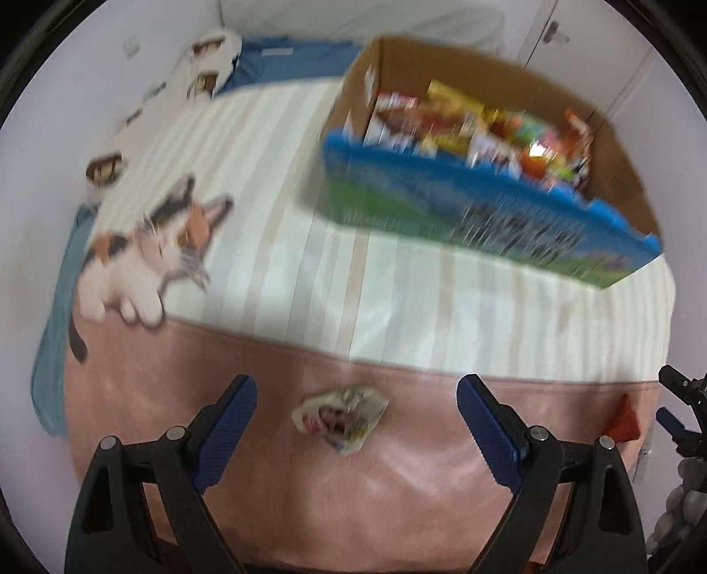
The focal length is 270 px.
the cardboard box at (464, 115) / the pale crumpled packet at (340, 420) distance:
0.343 metres
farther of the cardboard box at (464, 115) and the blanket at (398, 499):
The cardboard box
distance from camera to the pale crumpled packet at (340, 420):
0.208 metres
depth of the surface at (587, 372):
0.218 metres
